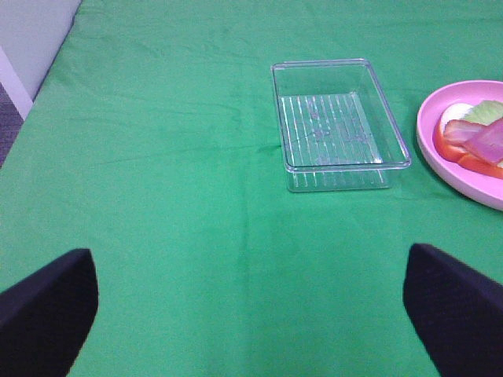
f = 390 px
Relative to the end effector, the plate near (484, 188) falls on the right.
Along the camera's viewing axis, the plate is 0.439 metres out.
